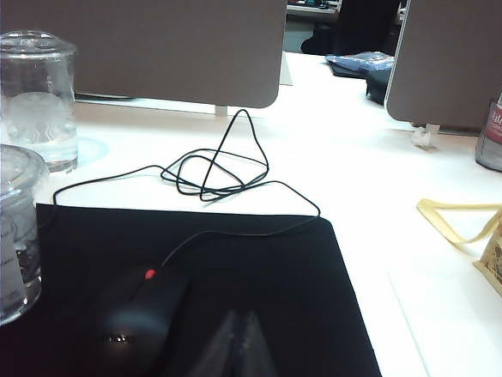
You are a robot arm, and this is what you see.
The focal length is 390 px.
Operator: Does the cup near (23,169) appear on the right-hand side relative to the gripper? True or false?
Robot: False
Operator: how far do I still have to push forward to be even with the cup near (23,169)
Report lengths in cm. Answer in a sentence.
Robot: Only counting the approach direction, the cup near (23,169) is forward of the fingertip plane by 15.4 centimeters.
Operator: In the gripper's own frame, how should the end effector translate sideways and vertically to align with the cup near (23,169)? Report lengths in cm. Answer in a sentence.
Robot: The gripper should go 16.0 centimeters to the left and 4.7 centimeters down.
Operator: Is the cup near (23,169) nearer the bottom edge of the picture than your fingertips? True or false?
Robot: False.
